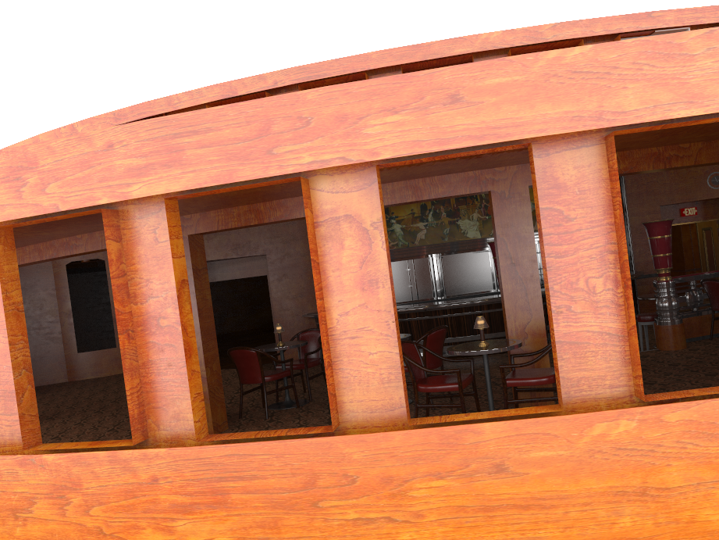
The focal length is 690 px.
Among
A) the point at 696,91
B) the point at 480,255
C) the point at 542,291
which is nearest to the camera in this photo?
the point at 696,91

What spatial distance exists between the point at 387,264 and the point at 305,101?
1004 mm

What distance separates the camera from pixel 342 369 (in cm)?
401

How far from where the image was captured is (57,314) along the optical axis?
13.7 m

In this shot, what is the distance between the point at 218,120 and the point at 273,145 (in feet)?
1.16

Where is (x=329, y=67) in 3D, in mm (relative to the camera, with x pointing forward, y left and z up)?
(6589, 280, 1912)

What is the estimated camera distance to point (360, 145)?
147 inches

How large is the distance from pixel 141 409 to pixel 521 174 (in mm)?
3838

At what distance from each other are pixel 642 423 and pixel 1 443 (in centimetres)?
409

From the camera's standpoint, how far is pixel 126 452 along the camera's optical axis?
4.13 meters

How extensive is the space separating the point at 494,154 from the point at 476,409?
259 cm

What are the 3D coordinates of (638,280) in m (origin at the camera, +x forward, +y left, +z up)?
(15.71, -6.37, -0.23)

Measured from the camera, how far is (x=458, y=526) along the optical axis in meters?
3.71

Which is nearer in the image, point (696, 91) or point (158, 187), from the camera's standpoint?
point (696, 91)

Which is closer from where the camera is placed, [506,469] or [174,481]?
[506,469]

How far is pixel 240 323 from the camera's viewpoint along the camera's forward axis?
2826 centimetres

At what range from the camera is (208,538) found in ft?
13.1

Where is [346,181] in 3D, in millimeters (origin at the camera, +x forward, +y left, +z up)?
(3979, 76, 505)

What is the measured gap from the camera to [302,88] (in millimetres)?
6814

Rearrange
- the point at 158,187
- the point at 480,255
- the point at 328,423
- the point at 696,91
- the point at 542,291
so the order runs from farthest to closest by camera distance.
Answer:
the point at 480,255
the point at 542,291
the point at 328,423
the point at 158,187
the point at 696,91

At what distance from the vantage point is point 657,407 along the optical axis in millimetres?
3579

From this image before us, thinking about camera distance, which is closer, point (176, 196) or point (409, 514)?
point (409, 514)

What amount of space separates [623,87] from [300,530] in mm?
2959
